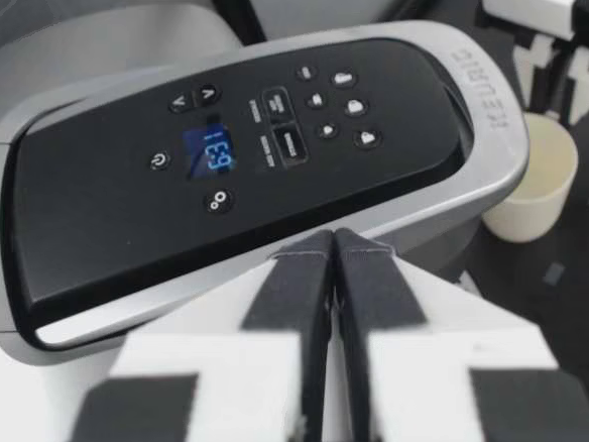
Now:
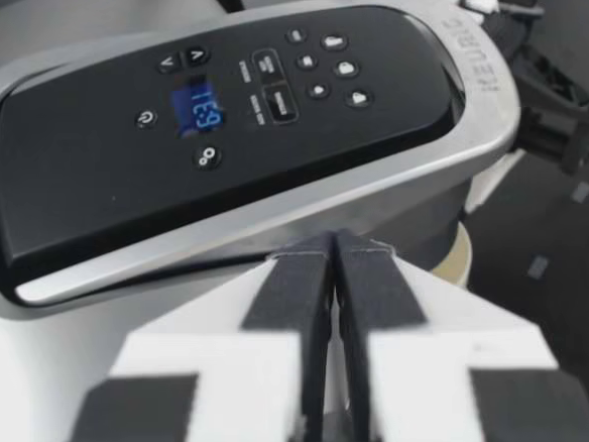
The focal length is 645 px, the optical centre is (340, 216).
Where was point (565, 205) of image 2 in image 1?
[581, 211]
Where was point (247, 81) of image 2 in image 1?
[257, 121]
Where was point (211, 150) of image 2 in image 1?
[222, 194]
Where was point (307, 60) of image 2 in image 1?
[316, 98]
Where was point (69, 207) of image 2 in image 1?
[85, 251]
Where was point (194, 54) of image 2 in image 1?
[205, 93]
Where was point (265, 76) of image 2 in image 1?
[275, 115]
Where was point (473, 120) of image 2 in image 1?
[481, 159]
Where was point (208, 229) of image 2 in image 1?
[220, 273]
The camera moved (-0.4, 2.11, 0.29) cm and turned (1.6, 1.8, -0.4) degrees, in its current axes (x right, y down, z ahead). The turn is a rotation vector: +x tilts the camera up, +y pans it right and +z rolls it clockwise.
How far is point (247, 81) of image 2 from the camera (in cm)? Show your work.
Same point in image 1: (257, 121)
Lens distortion: small
With the camera's turn undone = (257, 121) rotated by (-1.6, -1.8, 0.4) degrees = (237, 138)
Shift in y = 138 - 81 = 57 px
Pixels from centre = 138 - 216 = -78 px
Depth = (focal length × move down - pixels from centre × move ahead) / shift = (645 × 2.11 - (-78) × 0.29) / 57 = (1360.95 - (-22.62)) / 57 = 1383.57 / 57 = 24.3 cm
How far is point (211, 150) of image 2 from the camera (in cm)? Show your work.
Same point in image 1: (222, 194)
Lens distortion: small
With the camera's turn undone = (222, 194) rotated by (-1.6, -1.8, 0.4) degrees = (201, 211)
Shift in y = 211 - 150 = 61 px
Pixels from centre = 211 - 216 = -5 px
Depth = (focal length × move down - pixels from centre × move ahead) / shift = (645 × 2.11 - (-5) × 0.29) / 61 = (1360.95 - (-1.45)) / 61 = 1362.4 / 61 = 22.3 cm
